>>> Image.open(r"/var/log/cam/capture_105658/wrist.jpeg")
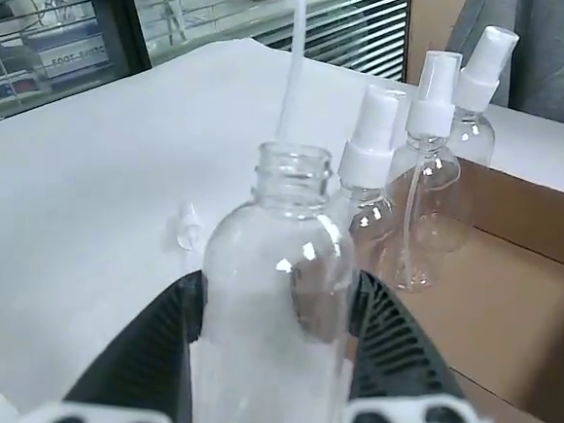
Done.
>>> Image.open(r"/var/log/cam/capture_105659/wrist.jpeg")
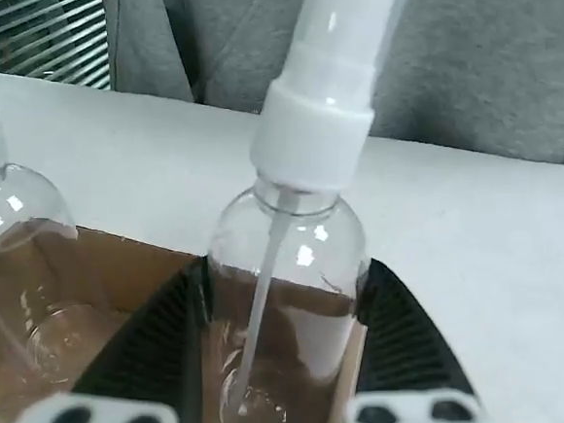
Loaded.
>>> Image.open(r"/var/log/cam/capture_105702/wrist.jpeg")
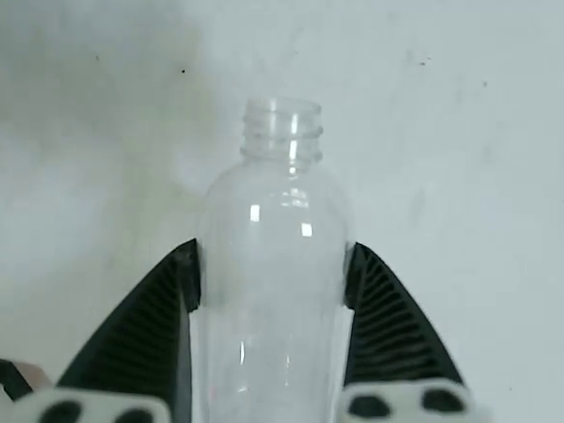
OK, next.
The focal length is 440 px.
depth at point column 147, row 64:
15.4 cm
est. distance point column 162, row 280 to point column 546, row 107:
18.1 cm
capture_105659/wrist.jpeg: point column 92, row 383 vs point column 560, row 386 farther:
point column 560, row 386
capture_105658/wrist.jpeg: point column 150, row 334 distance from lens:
9.8 cm
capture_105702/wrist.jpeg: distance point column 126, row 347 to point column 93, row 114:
9.6 cm
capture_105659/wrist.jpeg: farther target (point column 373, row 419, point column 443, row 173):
point column 443, row 173
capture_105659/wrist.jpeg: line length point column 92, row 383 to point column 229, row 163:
26.9 cm
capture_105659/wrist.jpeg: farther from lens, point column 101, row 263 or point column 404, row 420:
point column 101, row 263
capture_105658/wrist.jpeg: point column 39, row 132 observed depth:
54.0 cm
